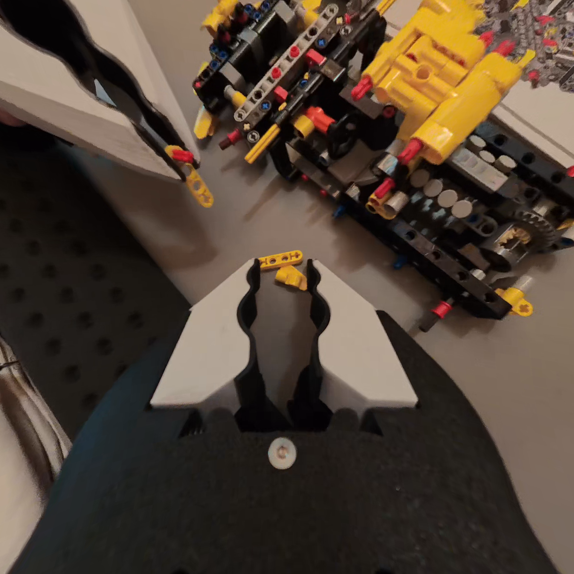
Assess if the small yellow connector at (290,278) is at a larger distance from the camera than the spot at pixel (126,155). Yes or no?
yes

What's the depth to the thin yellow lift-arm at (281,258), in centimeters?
15.6 cm

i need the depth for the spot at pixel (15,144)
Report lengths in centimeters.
17.3 cm

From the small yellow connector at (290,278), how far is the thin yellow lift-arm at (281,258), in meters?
0.015 m

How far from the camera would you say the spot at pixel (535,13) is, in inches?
5.7 in

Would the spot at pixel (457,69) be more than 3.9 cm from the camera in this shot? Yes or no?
yes

